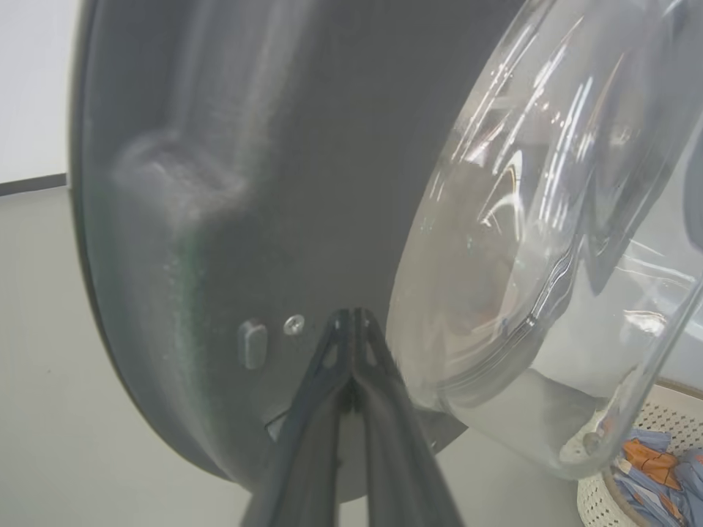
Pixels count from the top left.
From the camera, how far is the surface at (107, 426)? The depth of the surface at (107, 426) is 58.8 cm.
From the camera, how far is the surface at (33, 485)? The depth of the surface at (33, 485) is 50.1 cm.
From the camera, how far is the surface at (624, 479)? The depth of the surface at (624, 479) is 44.2 cm.
From the camera, how far is the surface at (126, 449)? The depth of the surface at (126, 449) is 55.8 cm.
From the camera, how far is the surface at (506, 492)? The depth of the surface at (506, 492) is 50.1 cm.
From the camera, how far is the surface at (512, 481)? The depth of the surface at (512, 481) is 51.0 cm.
From the camera, how far is the surface at (224, 499)? The photo places the surface at (224, 499) at a depth of 50.0 cm.
